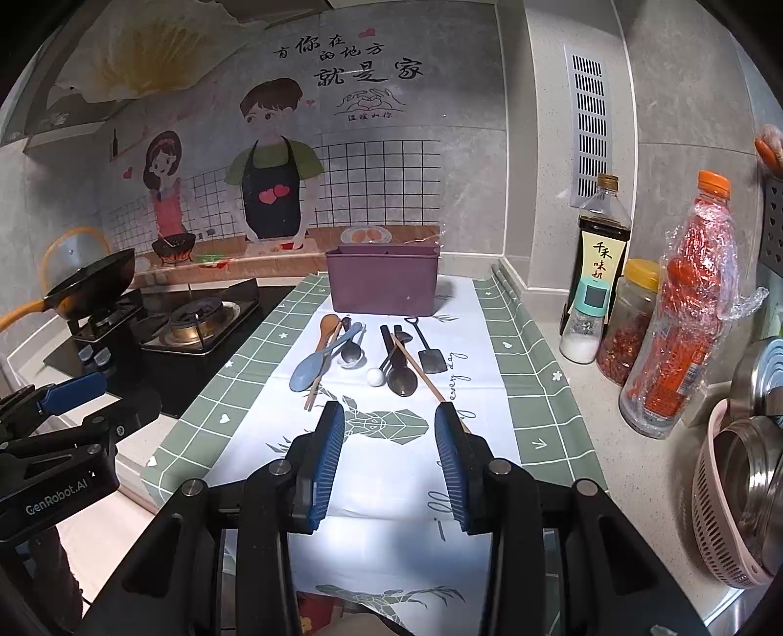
The real width of the purple rectangular plastic bin is roughly 17.9cm.
Of the purple rectangular plastic bin and the black spatula, the one sitting further away is the purple rectangular plastic bin.
The pale blue plastic spoon lies at roughly 36.6cm from the camera.
